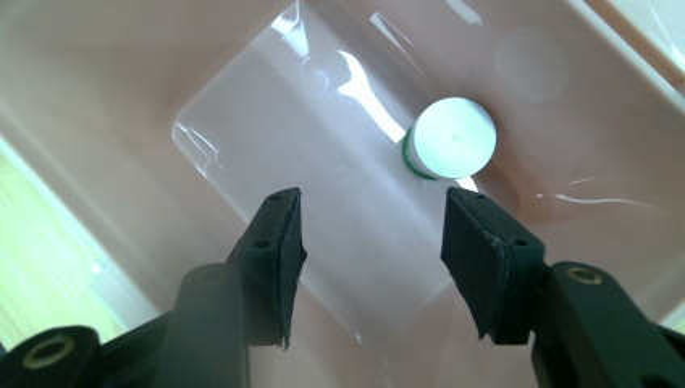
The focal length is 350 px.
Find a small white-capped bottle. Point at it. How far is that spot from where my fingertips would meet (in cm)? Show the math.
Where the fingertips would meet: pixel (369, 213), depth ≈ 11.2 cm
Small white-capped bottle: pixel (451, 139), depth ≈ 17.1 cm
Forward = object depth - fingertip depth = 17.1 - 11.2 = 5.9 cm
Right of the fingertips ≈ 4.4 cm
Down from the fingertips ≈ -3.3 cm
Straight-line distance = √(forward² + right² + down²) = √(5.9² + 4.4² + (-3.3)²) = 8.1 cm
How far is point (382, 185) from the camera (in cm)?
22.8
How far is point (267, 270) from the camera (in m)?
0.072
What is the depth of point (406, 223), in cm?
22.8
